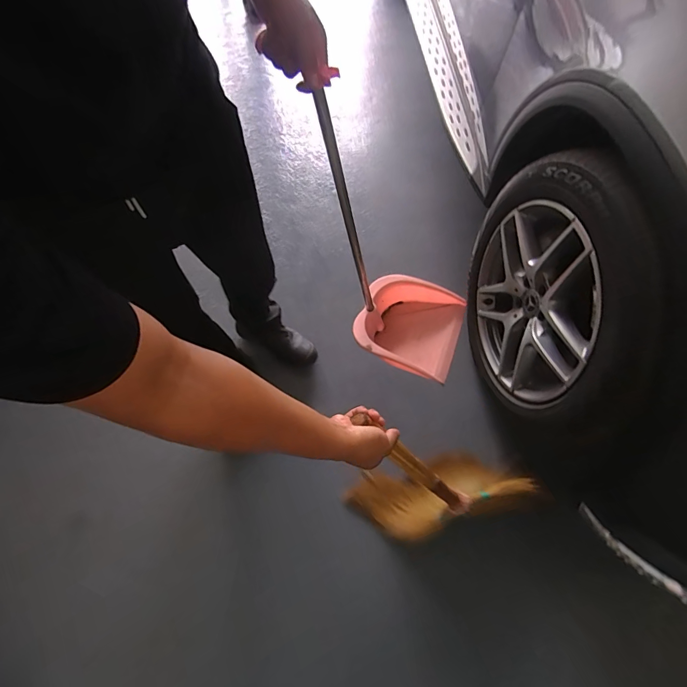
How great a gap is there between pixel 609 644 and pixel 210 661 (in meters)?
0.969

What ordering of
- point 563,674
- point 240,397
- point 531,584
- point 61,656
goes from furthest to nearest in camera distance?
point 531,584 > point 563,674 > point 61,656 > point 240,397

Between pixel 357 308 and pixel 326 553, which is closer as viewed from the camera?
pixel 326 553

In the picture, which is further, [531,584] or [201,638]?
[531,584]

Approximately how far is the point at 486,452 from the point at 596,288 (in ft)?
1.842

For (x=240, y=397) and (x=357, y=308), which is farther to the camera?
(x=357, y=308)

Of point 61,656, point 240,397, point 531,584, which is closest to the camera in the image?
point 240,397

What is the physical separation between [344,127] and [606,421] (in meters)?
1.630

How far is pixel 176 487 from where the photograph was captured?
1.069 m

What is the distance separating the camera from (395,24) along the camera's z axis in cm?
195.9

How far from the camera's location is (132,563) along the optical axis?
94.5cm

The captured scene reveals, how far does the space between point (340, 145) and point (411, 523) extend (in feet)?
5.201

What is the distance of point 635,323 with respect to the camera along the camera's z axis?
0.650 metres

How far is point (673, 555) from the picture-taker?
70.3 centimetres

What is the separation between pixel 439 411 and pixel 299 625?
28.61 inches

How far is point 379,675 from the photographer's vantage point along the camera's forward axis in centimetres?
100.0

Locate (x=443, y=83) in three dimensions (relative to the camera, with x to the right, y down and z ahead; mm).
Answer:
(385, -997, 1427)

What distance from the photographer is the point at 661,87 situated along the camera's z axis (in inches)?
32.36

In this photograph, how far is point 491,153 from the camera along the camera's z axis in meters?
1.125

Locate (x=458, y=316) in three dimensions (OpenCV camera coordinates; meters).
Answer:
(0.303, -0.072, 0.983)

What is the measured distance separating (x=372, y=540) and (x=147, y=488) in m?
0.675

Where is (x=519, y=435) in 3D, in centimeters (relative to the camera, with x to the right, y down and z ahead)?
(46.8, 24.5, 99.2)

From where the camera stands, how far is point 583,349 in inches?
30.55
